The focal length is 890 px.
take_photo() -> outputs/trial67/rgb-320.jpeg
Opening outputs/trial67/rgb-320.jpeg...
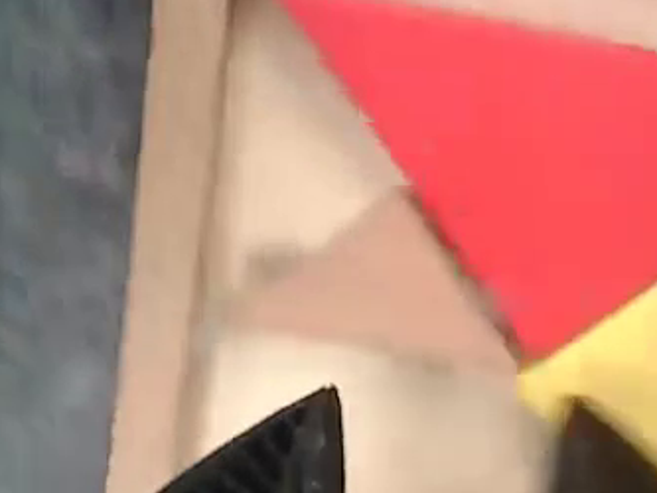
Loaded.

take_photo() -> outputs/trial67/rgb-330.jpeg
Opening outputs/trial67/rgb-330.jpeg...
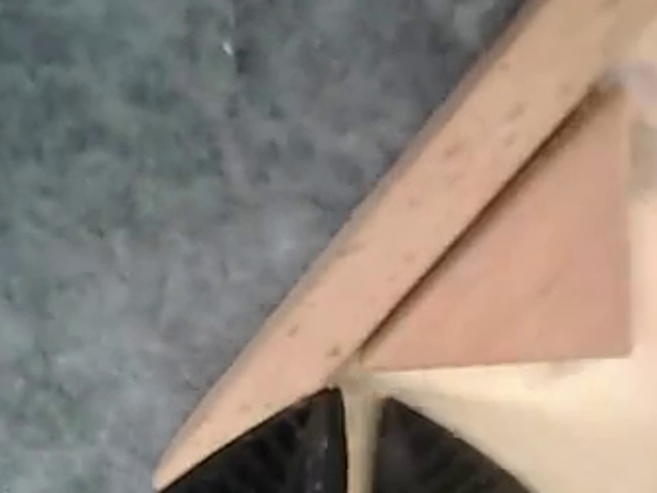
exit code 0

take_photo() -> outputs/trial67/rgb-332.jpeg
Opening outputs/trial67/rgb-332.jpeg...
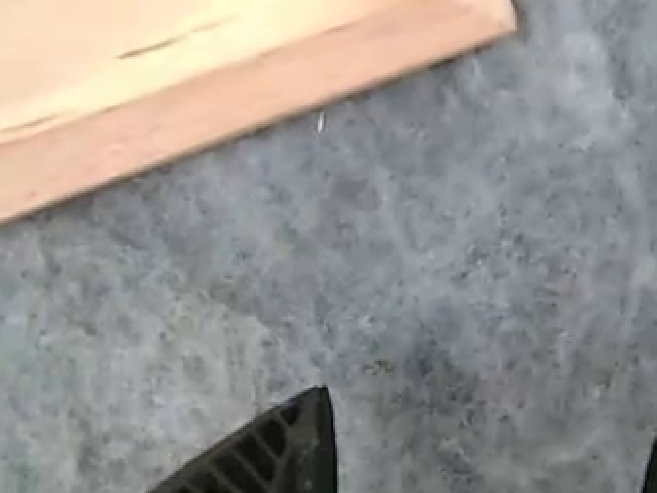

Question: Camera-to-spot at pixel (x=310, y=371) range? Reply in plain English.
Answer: The depth is 0.149 meters.

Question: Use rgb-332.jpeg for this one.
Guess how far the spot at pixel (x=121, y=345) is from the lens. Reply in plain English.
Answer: The camera is 0.146 meters from the spot at pixel (x=121, y=345).

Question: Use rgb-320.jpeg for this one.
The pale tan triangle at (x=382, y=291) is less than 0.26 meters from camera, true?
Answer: yes

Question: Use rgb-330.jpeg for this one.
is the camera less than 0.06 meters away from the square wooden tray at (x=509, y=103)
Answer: no

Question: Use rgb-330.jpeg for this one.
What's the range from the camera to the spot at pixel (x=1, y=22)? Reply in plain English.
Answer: I'd say 0.110 meters.

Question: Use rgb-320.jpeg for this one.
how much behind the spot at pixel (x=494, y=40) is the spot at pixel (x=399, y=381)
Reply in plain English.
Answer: 0.022 meters, approximately.

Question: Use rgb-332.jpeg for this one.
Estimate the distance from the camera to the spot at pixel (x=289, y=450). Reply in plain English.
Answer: The camera is 0.116 meters from the spot at pixel (x=289, y=450).

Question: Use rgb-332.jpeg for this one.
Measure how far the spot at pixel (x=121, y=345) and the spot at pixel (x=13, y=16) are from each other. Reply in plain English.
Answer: Around 0.052 meters, point to point.

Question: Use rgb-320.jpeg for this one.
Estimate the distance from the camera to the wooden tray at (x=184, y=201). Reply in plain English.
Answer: Approximately 0.131 meters.

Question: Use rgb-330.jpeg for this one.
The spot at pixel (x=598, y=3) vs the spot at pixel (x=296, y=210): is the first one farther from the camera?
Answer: no

